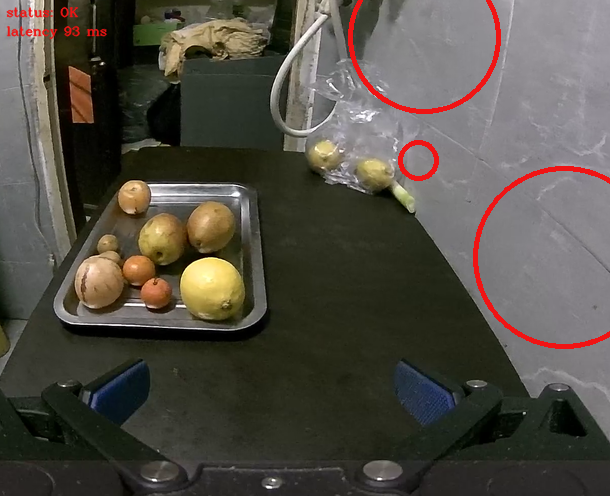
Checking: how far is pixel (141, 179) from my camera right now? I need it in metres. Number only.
0.589
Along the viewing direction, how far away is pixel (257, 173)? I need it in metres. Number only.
0.651
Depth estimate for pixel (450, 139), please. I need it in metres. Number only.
0.486
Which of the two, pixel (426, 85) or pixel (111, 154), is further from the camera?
pixel (111, 154)
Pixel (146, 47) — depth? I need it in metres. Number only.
1.771
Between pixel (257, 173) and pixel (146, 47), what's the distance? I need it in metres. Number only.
1.690
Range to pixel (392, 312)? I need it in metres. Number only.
0.389
